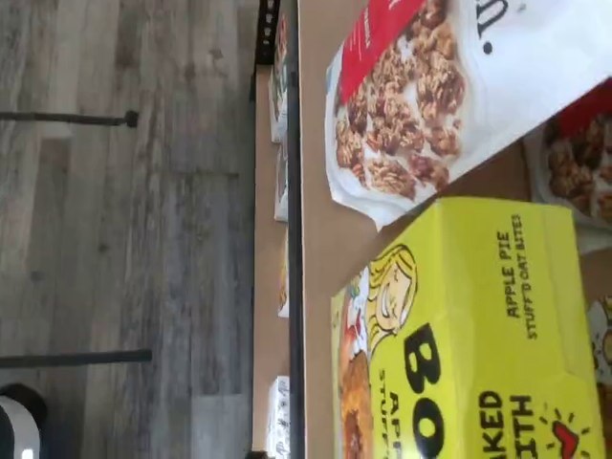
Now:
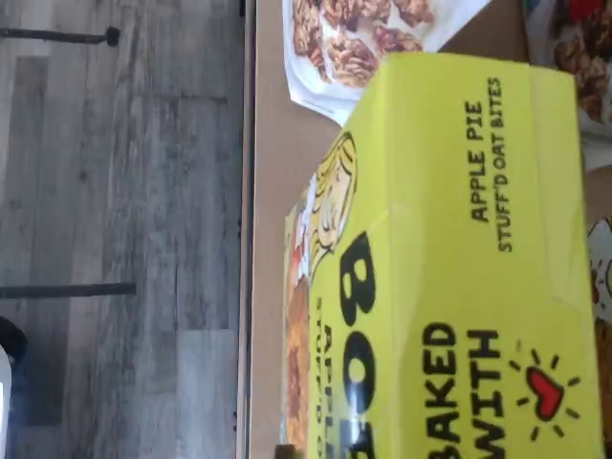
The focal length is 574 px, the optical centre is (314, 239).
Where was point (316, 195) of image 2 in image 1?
[371, 286]
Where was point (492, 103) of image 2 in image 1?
[516, 233]
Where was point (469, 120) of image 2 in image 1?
[500, 245]
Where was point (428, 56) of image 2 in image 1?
[470, 201]
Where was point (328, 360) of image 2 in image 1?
[395, 420]
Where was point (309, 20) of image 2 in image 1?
[352, 143]
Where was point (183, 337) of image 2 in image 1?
[197, 402]
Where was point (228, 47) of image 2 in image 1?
[239, 127]
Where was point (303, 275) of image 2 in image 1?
[361, 351]
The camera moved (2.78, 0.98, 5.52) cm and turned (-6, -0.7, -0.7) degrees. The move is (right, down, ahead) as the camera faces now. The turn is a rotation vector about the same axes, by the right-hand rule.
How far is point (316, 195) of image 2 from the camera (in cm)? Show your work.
Same point in image 1: (371, 286)
Lens distortion: small
Without the rotation = (371, 286) rotated by (6, 0.7, 0.7) degrees = (378, 227)
Disparity in x = 378 - 316 = 62 px
Pixels from centre = 378 - 314 = 64 px
Depth = (focal length * move right - pixels from centre * move ahead) / disparity = (574 * 2.78 - 64 * 5.52) / 62 = (1595.72 - 353.28) / 62 = 1242.44 / 62 = 20.0 cm
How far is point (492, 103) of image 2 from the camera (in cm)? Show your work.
Same point in image 1: (516, 233)
Lens distortion: small
Without the rotation = (516, 233) rotated by (6, 0.7, 0.7) degrees = (526, 175)
Disparity in y = 175 - 103 = 72 px
Pixels from centre = 175 - 239 = -64 px
Depth = (focal length * move down - pixels from centre * move ahead) / disparity = (574 * 0.98 - (-64) * 5.52) / 72 = (562.52 - (-353.28)) / 72 = 915.8 / 72 = 12.7 cm
